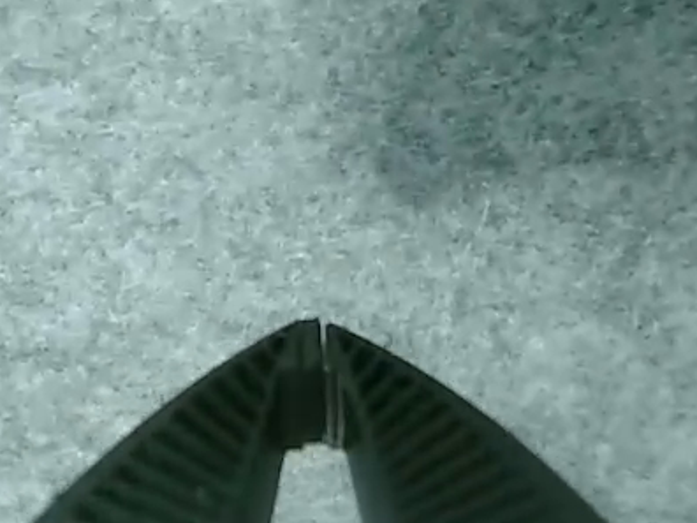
Question: the surface at [183, 201] further than 100 mm from cam
Options: No | Yes
Answer: Yes

Question: the surface at [97, 367] further than 430 mm from cam
Options: No | Yes
Answer: No

Question: the surface at [338, 416] further than 60 mm from cam
Options: Yes | No
Answer: Yes

Question: the surface at [293, 141] further than 200 mm from cam
Options: No | Yes
Answer: No

Question: the surface at [486, 302] further than 240 mm from cam
Options: Yes | No
Answer: No

